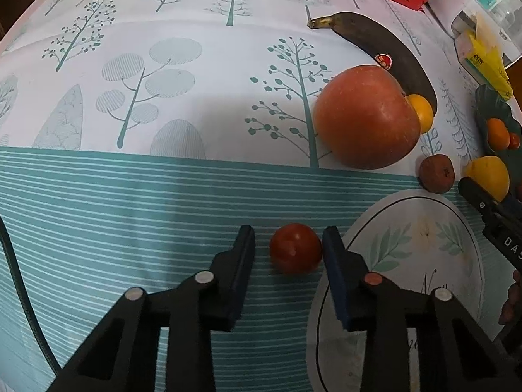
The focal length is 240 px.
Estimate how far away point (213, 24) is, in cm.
17.4
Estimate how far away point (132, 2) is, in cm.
16.4
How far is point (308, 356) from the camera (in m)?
0.111
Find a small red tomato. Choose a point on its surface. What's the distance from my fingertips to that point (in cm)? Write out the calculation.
Where the fingertips would meet: at (284, 235), depth ~ 13.1 cm
Small red tomato: at (296, 252), depth ~ 10.9 cm
Ahead = object depth - fingertip depth = 10.9 - 13.1 = -2.2 cm
Right of the fingertips ~ 0.6 cm
Down from the fingertips ~ 0.3 cm
Straight-line distance = sqrt(ahead**2 + right**2 + down**2) = sqrt((-2.2)**2 + 0.6**2 + 0.3**2) = 2.3 cm
